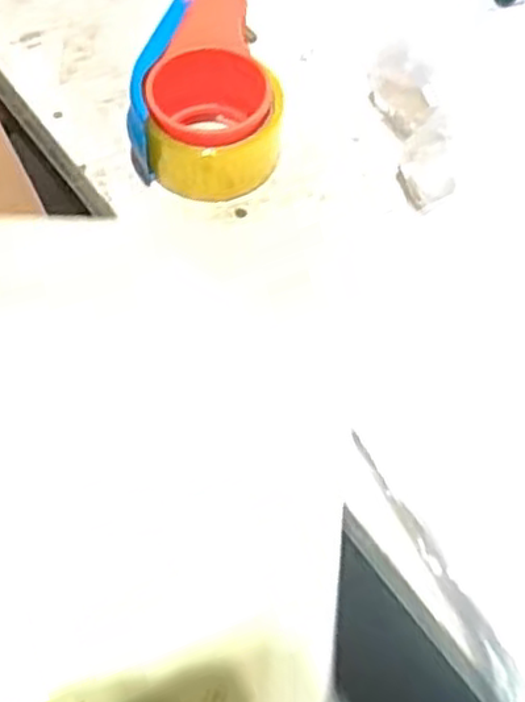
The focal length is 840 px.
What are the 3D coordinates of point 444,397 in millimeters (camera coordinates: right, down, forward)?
(103, 26, 489)

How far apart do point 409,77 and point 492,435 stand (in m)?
0.245

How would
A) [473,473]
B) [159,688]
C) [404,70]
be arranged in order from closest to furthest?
[159,688] < [473,473] < [404,70]

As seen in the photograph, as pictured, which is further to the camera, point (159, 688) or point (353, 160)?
point (353, 160)

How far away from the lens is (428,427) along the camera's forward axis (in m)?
0.485

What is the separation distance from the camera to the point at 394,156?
1.915 ft

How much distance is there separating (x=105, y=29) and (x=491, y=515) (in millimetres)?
437

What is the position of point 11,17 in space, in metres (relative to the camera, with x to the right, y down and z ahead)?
(-0.192, -0.255, 0.628)

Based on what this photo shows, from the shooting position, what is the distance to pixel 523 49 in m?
0.589

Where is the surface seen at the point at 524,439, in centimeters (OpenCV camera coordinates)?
(14.6, 4.9, 48.1)

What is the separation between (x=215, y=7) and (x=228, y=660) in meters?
0.475

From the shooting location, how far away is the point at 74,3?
0.635m

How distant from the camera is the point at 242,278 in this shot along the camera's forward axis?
1.547ft

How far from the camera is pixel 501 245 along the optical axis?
504 mm

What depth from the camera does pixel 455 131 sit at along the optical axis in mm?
522

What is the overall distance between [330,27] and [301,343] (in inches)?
11.43

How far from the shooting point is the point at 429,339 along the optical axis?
50.0 cm

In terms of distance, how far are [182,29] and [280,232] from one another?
0.149m

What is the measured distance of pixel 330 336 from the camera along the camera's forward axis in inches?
19.77

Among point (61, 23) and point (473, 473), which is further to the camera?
point (61, 23)

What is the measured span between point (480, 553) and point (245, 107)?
293mm

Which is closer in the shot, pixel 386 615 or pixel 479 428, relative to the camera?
pixel 479 428

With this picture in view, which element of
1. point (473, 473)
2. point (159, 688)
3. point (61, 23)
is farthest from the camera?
point (61, 23)
